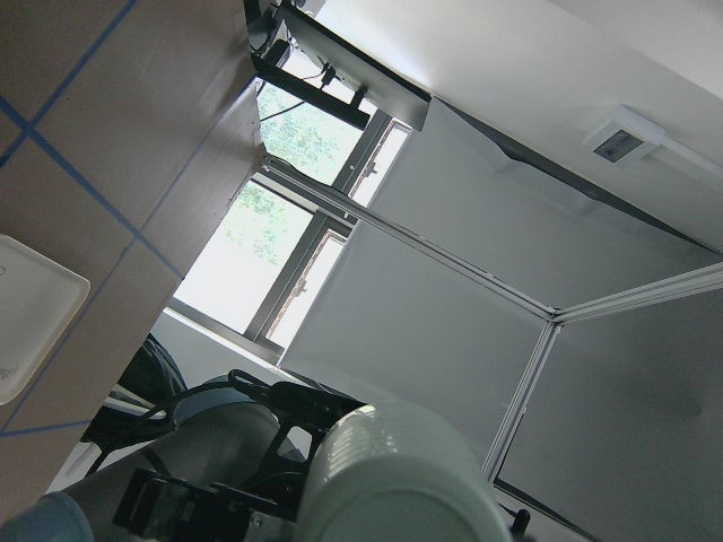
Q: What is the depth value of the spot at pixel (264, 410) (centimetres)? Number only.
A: 49.6
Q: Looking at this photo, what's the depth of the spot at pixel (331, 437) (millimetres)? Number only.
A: 175
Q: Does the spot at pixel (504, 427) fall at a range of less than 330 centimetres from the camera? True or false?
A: True.
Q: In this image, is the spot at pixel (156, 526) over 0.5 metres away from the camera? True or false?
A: False.
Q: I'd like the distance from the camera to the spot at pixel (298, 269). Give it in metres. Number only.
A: 2.798
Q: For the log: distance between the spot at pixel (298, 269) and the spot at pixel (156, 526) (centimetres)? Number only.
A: 257.3
